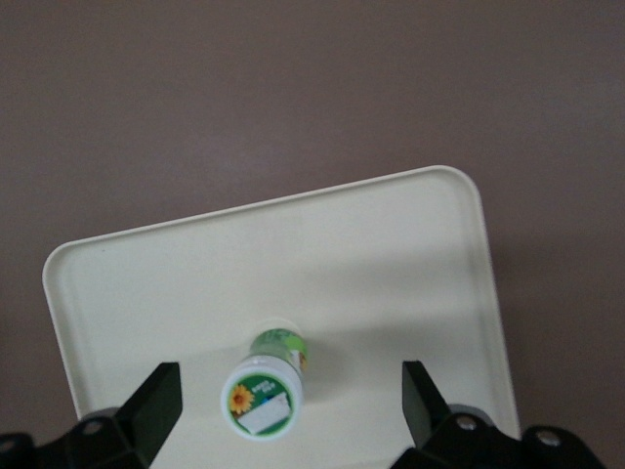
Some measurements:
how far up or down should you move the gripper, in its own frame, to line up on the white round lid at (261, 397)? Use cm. Down 6.9 cm.
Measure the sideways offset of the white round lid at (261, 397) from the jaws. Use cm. Left 2.9 cm.
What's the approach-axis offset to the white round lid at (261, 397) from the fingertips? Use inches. About 3.6 in.
